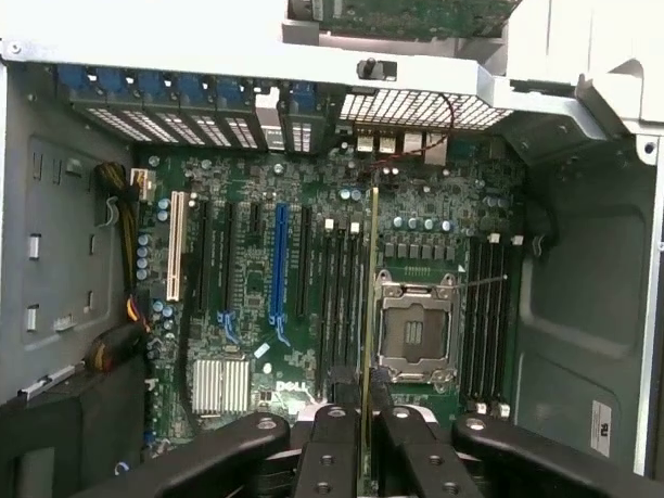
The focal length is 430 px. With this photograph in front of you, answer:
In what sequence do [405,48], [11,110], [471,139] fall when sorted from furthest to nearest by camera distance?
[405,48] > [471,139] > [11,110]

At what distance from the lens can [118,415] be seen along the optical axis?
11.09 inches

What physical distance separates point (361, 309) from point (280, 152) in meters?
0.146

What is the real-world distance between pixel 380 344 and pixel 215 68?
24.6cm

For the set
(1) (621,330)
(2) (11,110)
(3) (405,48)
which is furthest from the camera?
(3) (405,48)

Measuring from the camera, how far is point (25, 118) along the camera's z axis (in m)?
0.212

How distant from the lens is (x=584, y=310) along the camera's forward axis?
0.944 feet

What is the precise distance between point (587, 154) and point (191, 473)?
281 mm

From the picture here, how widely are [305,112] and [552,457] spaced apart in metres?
0.207

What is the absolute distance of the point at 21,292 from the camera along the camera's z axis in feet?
0.711

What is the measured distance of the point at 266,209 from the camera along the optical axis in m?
0.351

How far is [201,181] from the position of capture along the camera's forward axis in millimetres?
347

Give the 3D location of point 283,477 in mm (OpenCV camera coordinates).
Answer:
(-11, 52, 95)

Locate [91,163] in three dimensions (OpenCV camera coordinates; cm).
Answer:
(-15.8, -5.7, 28.1)

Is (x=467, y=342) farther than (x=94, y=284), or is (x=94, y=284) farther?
(x=467, y=342)

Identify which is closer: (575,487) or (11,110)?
(575,487)

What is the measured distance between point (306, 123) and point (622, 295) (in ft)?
0.706

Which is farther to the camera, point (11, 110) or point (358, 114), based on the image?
point (358, 114)

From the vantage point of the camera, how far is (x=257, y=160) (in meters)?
0.351

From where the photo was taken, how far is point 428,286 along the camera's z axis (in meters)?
0.359

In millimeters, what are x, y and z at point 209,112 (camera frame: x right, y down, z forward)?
(-70, -79, 246)

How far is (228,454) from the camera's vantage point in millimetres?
88

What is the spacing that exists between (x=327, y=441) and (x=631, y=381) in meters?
0.226
